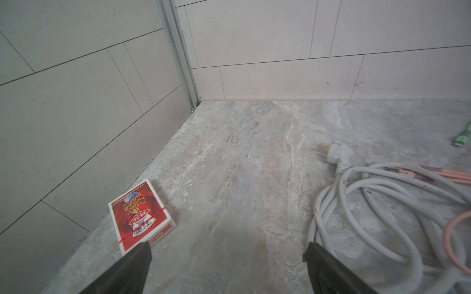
How far past the fingertips, in the pointing direction, is the white plug?

The approach depth from the fingertips to the white plug is about 129 mm.

In which lateral direction, left or right, does the white plug sit relative to the gripper?

In the photo, the white plug is found to the right of the gripper.

